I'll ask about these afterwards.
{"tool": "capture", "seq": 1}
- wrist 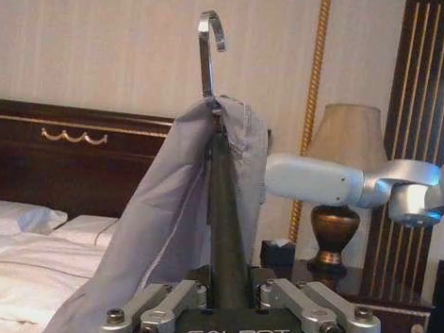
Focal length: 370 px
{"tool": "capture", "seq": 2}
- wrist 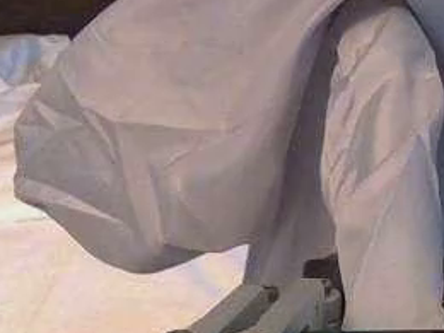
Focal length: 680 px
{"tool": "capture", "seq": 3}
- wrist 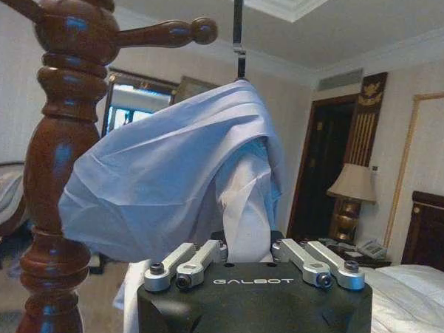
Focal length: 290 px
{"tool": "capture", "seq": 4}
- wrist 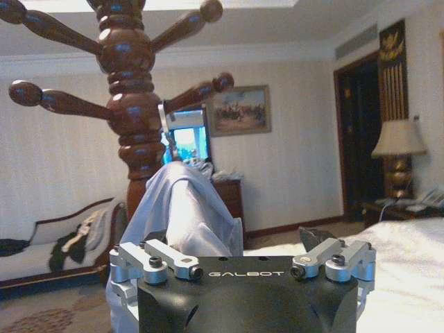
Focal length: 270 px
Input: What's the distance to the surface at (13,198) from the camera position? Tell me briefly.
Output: Looks like 3.14 m.
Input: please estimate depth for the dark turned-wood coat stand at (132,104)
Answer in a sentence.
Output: I'd estimate 0.40 m.
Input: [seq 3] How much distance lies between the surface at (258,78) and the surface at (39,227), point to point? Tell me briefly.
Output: Roughly 3.59 m.
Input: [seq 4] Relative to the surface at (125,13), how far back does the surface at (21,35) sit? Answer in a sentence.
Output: It's 2.15 m farther away.
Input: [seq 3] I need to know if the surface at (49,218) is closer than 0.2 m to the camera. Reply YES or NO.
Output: NO
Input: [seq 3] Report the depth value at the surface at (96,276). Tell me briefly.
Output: 2.39 m.
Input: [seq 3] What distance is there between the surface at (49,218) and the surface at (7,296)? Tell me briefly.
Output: Approximately 2.27 m.
